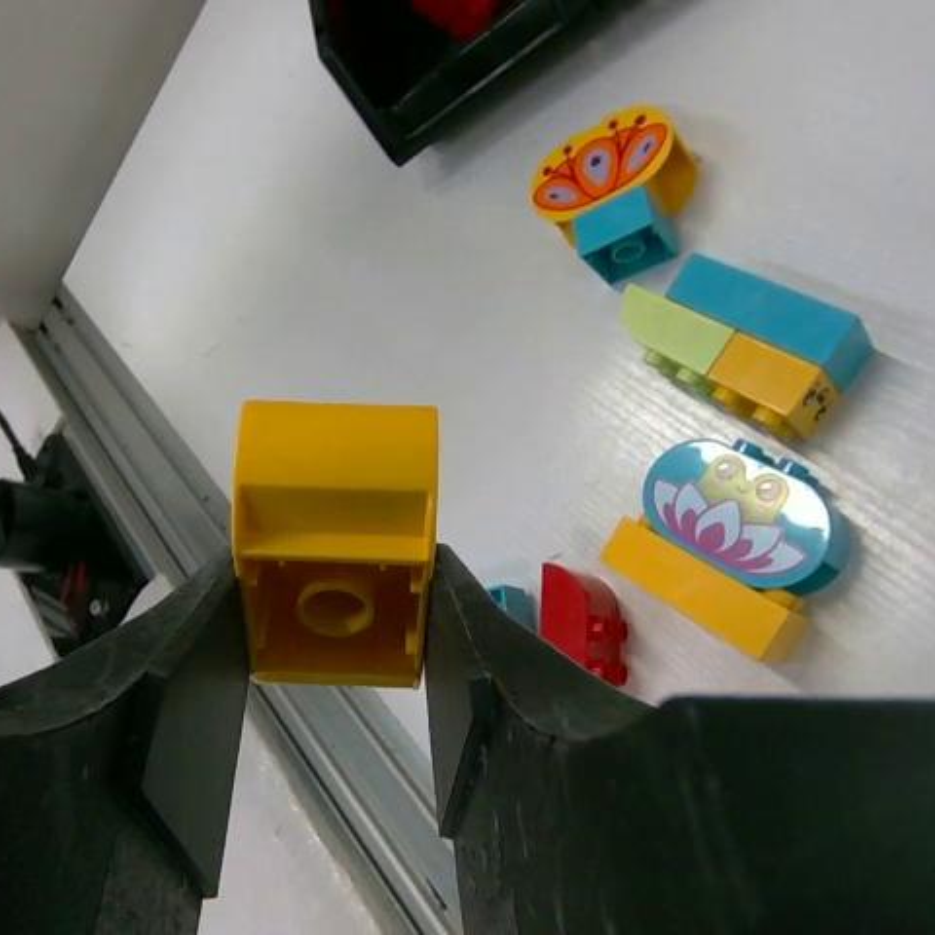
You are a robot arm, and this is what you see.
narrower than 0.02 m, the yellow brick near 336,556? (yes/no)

no

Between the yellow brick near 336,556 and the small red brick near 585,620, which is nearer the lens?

yellow brick

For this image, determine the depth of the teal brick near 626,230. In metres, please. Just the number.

0.302

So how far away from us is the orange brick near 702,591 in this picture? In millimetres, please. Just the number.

254

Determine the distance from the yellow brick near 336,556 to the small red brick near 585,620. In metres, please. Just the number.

0.180

